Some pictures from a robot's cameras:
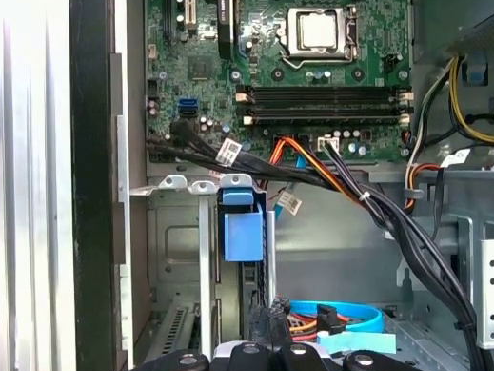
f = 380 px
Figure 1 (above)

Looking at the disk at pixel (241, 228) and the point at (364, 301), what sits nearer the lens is the disk at pixel (241, 228).
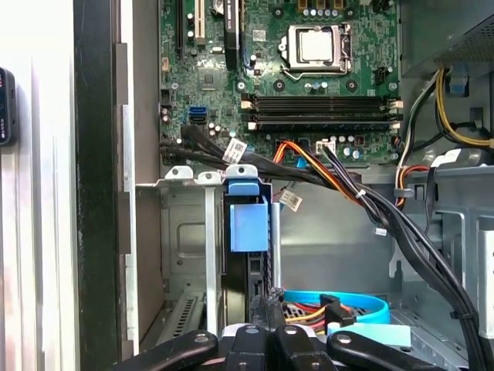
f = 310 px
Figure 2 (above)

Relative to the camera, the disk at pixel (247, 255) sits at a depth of 17.3 cm.
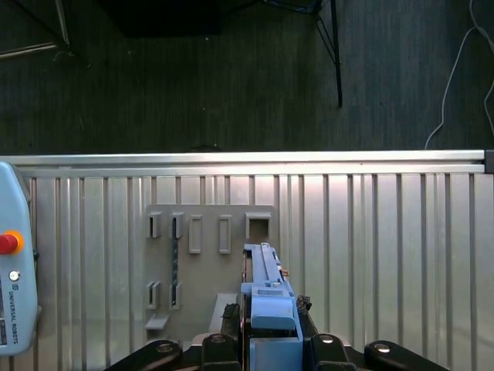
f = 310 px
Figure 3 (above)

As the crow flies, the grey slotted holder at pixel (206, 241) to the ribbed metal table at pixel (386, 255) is 29.3 cm.
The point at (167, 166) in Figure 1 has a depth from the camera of 35.1 cm.
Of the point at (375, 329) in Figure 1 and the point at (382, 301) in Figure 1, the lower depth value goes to the point at (375, 329) in Figure 1.
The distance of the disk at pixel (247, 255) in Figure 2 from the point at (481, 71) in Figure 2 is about 32.1 cm.
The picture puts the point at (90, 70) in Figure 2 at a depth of 14.8 cm.
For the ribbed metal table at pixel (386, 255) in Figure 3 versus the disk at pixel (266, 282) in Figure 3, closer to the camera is the disk.
